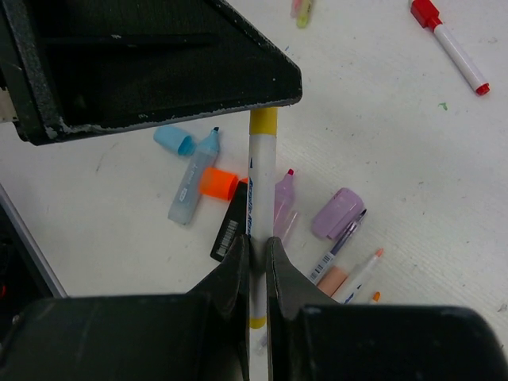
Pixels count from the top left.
The width across the purple cap @ (x=343, y=209) works out to 23 millimetres.
Lengthwise, the purple cap @ (x=343, y=209) comes in at around 45 millimetres.
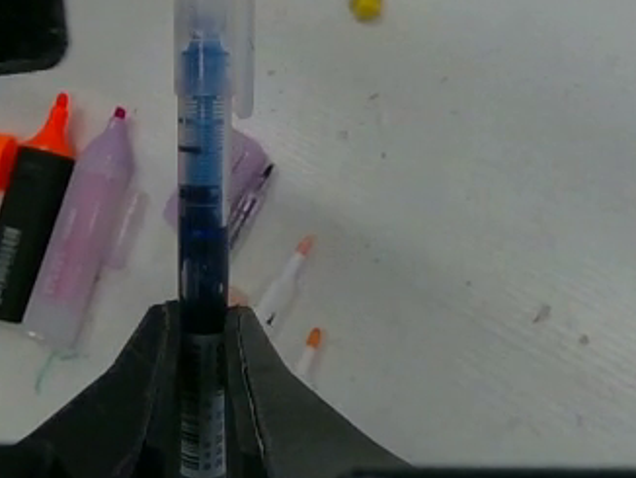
The width across the pink pen @ (x=86, y=227) works out to 25 millimetres.
Lengthwise, the pink pen @ (x=86, y=227) comes in at around 97 millimetres.
